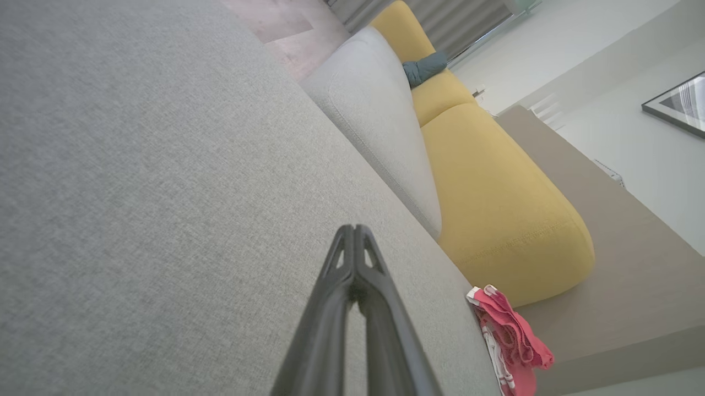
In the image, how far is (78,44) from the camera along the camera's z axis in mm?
163

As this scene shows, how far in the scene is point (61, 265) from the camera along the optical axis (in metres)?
0.11

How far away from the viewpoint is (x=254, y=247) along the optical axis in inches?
7.57

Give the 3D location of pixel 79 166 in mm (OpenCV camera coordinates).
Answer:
(-142, -22, 133)

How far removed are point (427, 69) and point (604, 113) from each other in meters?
1.27

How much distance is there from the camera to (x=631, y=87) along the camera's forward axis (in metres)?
1.53

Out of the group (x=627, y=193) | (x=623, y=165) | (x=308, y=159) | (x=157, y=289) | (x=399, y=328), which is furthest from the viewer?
(x=623, y=165)

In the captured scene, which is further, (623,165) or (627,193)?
(623,165)

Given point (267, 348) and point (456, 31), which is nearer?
point (267, 348)

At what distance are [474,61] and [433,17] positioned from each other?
85.6 cm

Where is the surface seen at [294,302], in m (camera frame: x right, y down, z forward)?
(-0.043, 0.069, 0.198)

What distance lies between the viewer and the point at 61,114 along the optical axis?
0.451 feet

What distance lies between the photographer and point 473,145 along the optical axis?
1.14m

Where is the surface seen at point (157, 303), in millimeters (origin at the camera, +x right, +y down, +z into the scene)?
(-101, 48, 136)

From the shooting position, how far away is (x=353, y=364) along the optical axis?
211mm

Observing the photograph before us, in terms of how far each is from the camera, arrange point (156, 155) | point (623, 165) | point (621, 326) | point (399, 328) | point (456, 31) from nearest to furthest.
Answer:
point (399, 328) → point (156, 155) → point (621, 326) → point (623, 165) → point (456, 31)

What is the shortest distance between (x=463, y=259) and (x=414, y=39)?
7.859ft

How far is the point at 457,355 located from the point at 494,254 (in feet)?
1.56

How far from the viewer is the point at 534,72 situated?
1.84 metres

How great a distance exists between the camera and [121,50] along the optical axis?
7.30 inches

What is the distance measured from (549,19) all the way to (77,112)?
330.1 cm

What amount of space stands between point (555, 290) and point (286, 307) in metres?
0.90

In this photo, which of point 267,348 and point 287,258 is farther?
point 287,258
